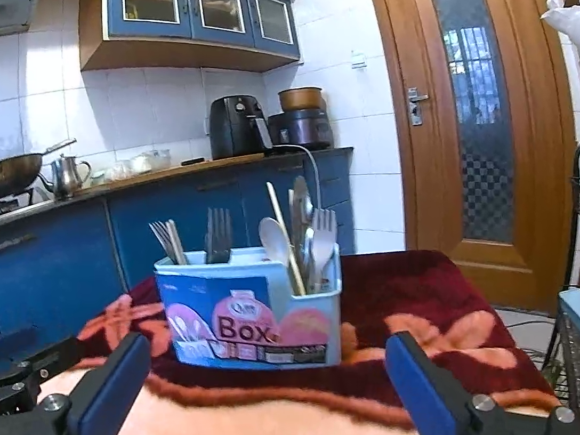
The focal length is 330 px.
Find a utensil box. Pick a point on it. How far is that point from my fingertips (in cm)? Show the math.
Where the fingertips would meet: pixel (269, 335), depth ≈ 12.9 cm
Utensil box: pixel (237, 314), depth ≈ 30.5 cm
Forward = object depth - fingertip depth = 30.5 - 12.9 = 17.6 cm
Right of the fingertips ≈ -2.9 cm
Down from the fingertips ≈ 2.9 cm
Distance = sqrt(forward^2 + right^2 + down^2) = sqrt(17.6^2 + (-2.9)^2 + 2.9^2) = 18.1 cm
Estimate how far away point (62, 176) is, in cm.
100.7
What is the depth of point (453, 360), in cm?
27.0
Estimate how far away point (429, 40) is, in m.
1.14
